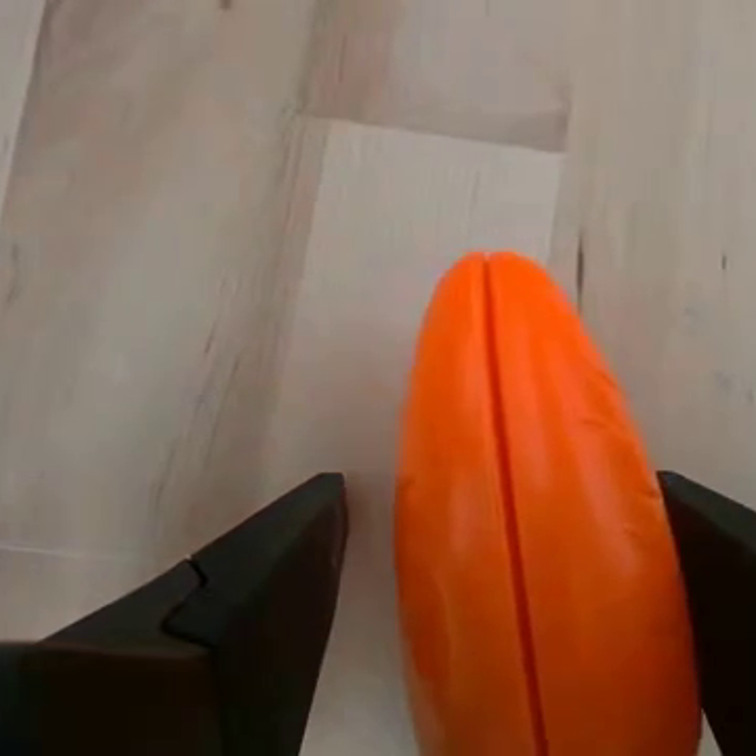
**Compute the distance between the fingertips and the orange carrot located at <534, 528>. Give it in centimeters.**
Roughly 2.7 centimeters.

